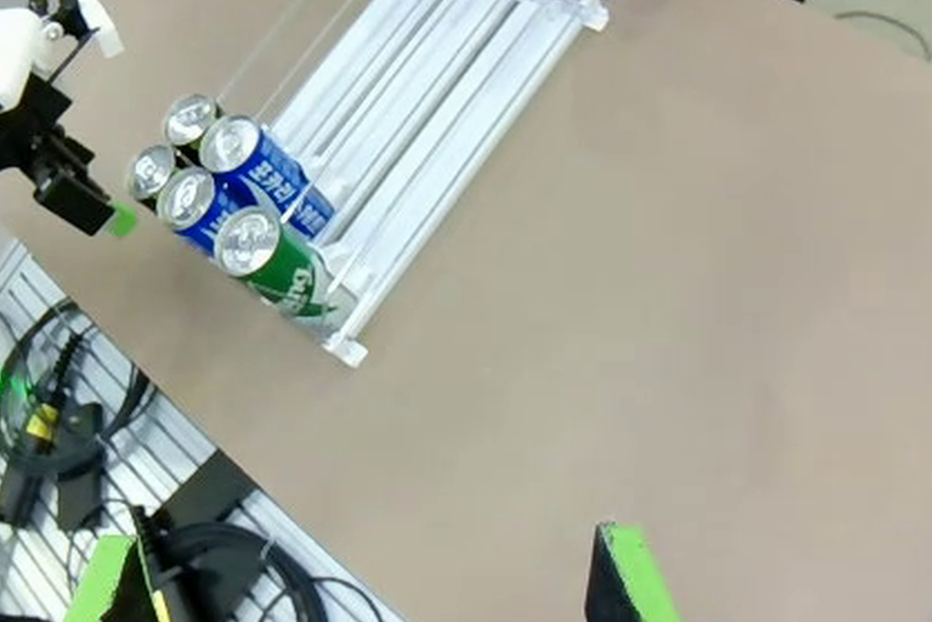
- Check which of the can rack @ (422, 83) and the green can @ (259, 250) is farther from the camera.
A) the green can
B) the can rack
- B) the can rack
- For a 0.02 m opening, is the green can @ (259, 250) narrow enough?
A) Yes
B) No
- B) No
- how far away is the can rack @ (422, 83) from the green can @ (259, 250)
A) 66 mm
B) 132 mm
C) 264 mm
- C) 264 mm
